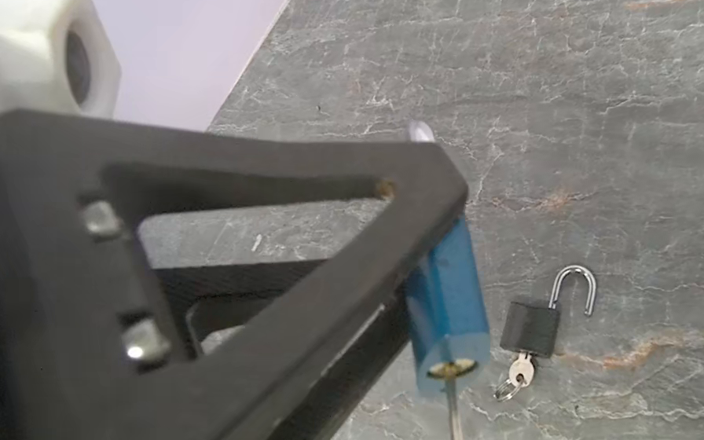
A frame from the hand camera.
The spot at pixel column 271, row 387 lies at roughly 8 centimeters from the camera.
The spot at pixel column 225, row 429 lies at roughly 8 centimeters from the camera.
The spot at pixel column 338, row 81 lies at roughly 54 centimeters from the camera.
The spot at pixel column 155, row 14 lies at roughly 62 centimeters from the camera.
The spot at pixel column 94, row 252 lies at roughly 9 centimeters from the camera.
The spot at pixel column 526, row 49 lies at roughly 43 centimeters from the camera.
